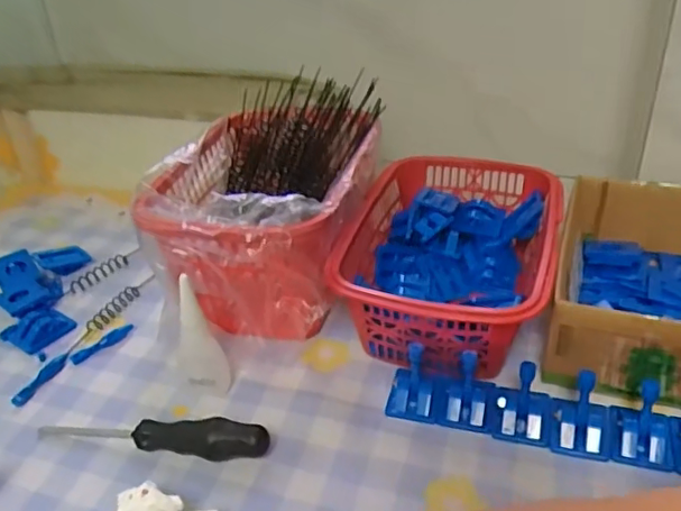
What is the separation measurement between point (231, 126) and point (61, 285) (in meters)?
0.208

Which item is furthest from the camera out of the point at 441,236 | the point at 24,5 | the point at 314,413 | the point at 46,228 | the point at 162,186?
the point at 24,5

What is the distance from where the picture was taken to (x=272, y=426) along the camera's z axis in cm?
41.6

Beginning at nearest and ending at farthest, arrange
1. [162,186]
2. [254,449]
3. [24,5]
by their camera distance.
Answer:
[254,449] < [162,186] < [24,5]

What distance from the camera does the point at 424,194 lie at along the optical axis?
1.798ft

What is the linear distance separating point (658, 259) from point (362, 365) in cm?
26.3

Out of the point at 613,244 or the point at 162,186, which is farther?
the point at 613,244

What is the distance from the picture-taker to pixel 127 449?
0.404 meters

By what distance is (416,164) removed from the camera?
570 mm

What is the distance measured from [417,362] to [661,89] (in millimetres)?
298

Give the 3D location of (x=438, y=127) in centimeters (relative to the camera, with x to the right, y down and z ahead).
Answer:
(10.3, -13.4, 67.6)

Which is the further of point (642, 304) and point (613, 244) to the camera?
point (613, 244)

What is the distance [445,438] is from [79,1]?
25.58 inches

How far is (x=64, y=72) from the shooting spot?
763 millimetres

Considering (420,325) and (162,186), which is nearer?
(420,325)

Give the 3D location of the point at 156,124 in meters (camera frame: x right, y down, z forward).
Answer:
(-0.207, -0.148, 0.715)

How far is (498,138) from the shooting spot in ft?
2.176

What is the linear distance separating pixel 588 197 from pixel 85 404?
424 mm

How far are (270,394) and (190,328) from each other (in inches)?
2.86

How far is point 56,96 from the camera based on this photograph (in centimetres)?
72.7

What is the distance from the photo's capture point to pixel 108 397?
45.6 cm

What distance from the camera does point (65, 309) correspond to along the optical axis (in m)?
0.532

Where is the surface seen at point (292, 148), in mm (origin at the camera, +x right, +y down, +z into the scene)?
(-43, -96, 573)
